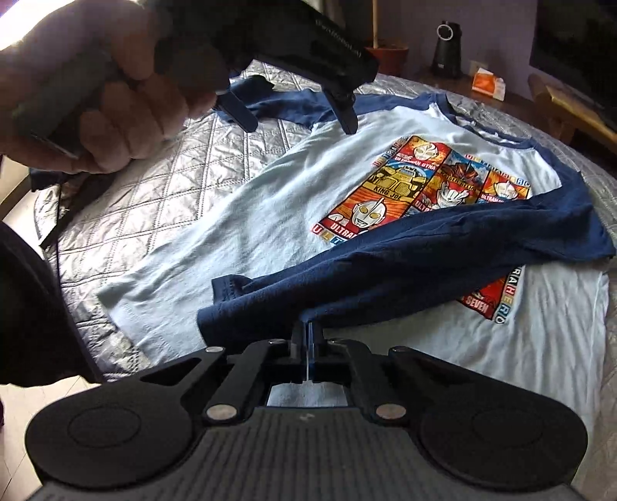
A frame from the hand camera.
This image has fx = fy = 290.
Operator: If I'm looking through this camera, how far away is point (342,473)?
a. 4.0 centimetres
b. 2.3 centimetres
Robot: a
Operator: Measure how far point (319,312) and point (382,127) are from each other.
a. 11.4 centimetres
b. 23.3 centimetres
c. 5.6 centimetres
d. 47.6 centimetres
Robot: b
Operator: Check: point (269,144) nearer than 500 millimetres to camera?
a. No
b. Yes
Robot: b
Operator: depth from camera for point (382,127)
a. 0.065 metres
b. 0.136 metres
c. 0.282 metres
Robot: c
